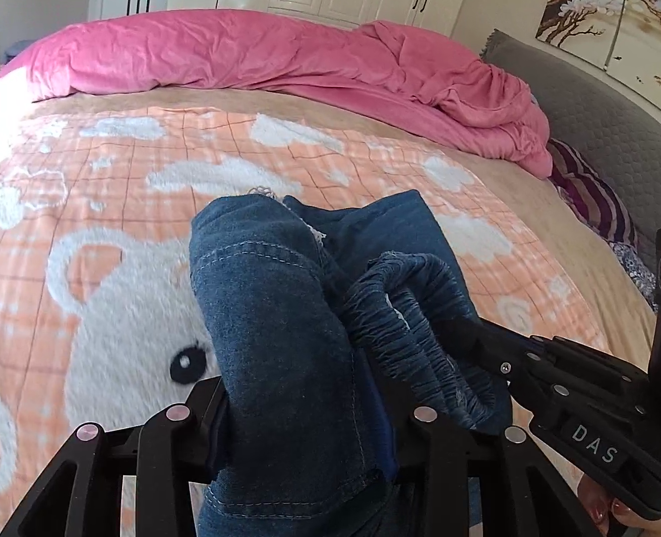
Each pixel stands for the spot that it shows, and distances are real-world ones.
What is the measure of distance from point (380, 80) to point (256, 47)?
306 millimetres

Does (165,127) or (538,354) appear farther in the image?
(165,127)

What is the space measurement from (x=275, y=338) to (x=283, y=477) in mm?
46

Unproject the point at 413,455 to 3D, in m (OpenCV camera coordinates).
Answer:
(0.022, 0.045, 0.065)

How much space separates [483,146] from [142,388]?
0.90m

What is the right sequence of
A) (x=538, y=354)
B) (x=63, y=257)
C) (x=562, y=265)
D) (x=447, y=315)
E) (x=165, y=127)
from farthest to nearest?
(x=562, y=265) → (x=165, y=127) → (x=63, y=257) → (x=447, y=315) → (x=538, y=354)

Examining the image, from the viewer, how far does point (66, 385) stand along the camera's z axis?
0.14 m

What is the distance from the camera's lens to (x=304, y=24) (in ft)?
2.04

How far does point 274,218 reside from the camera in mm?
133

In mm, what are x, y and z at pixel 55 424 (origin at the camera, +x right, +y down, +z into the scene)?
(-173, 99, 120)

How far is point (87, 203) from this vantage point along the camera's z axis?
0.25 meters

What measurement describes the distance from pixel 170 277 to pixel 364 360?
0.616ft

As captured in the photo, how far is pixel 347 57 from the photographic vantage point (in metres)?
0.63

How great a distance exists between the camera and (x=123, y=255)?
0.23 m

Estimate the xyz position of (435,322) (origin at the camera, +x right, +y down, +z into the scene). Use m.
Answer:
(0.053, 0.026, 0.147)

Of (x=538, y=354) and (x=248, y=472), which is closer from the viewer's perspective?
(x=248, y=472)

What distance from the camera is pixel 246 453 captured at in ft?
0.26

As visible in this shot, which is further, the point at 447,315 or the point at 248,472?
the point at 447,315

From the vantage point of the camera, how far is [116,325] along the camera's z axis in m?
0.19

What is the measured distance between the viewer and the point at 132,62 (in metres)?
0.46

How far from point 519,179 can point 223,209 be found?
91.3cm

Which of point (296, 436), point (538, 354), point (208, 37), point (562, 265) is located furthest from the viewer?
point (208, 37)

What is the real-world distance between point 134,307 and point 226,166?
0.22 metres
